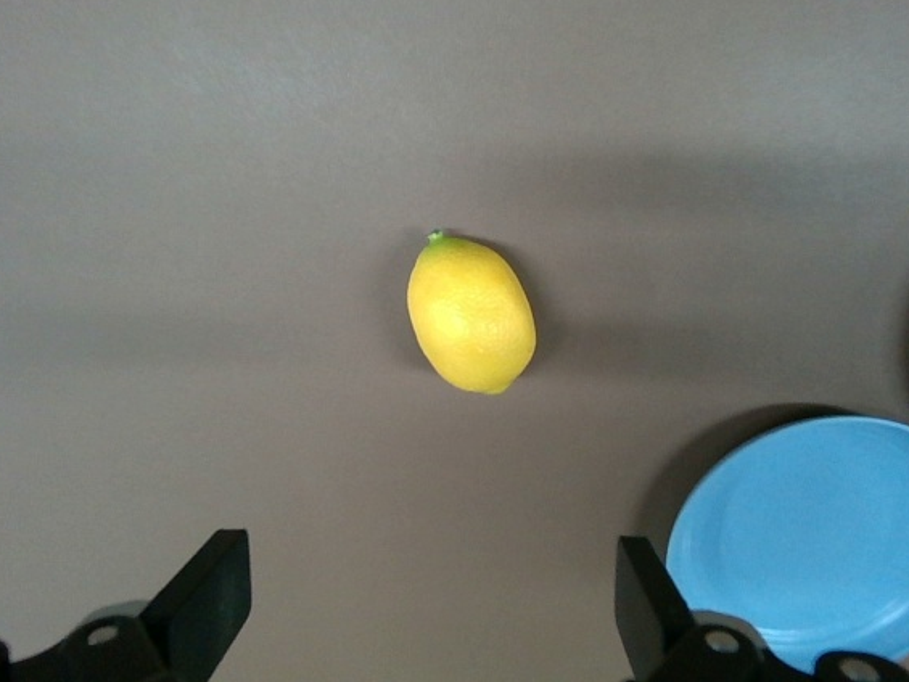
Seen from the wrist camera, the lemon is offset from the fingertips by 9mm right.
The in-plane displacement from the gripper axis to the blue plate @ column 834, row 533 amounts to 247mm right and 92mm down.
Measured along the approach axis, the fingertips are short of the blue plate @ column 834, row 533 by 235mm.
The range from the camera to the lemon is 315mm.
